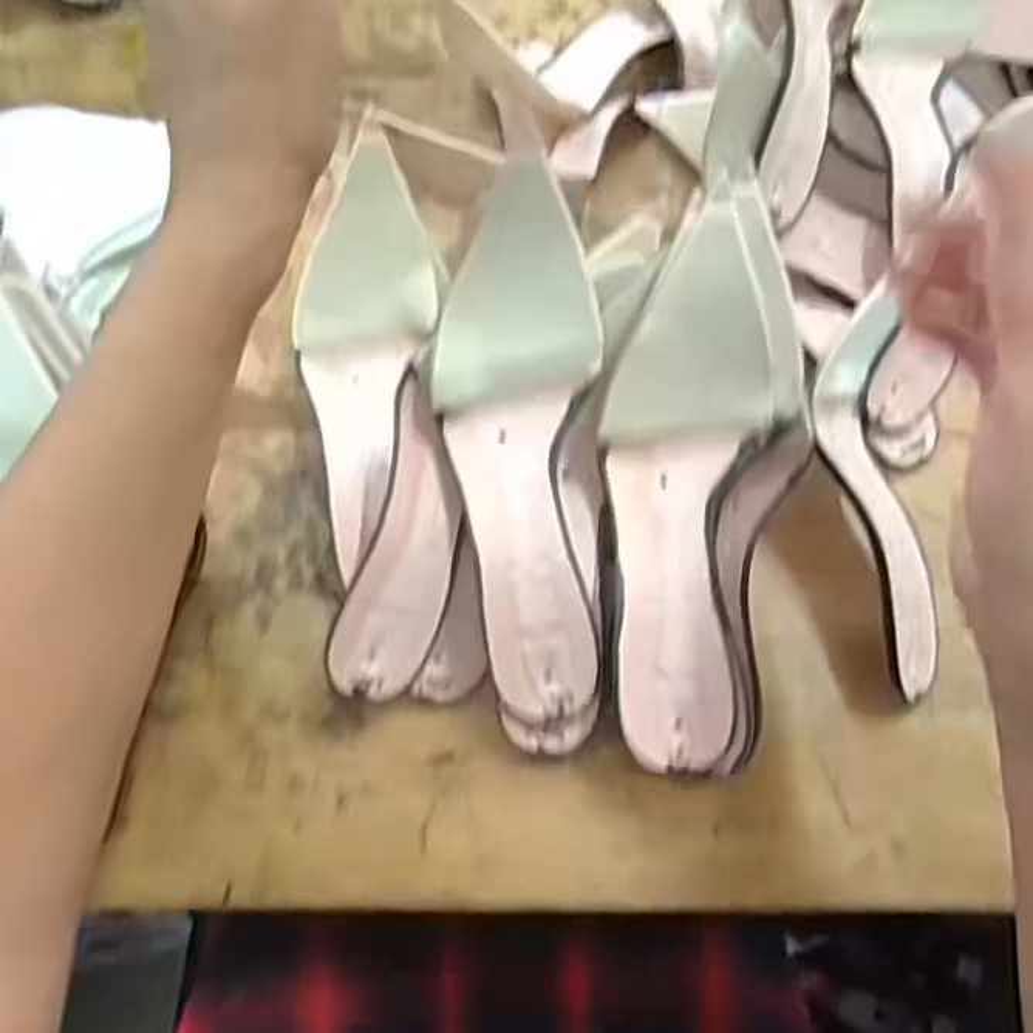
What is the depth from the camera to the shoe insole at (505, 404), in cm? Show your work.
Edges: (527, 151), (519, 722)
Real size across the view ≈ 24.8 cm
Apparent size = √((527 - 519)² + (722 - 151)²) = 571 px
Focal length ≈ 880 px
Depth = focal length · real size / apparent size = 880 · 24.8 / 571 = 38.2 cm
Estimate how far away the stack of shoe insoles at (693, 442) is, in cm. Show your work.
Edges: (693, 213), (729, 775)
Real size across the view ≈ 24.4 cm
Apparent size = √((729 - 693)² + (775 - 213)²) = 563 px
Depth = focal length · real size / apparent size = 880 · 24.4 / 563 = 38.1 cm
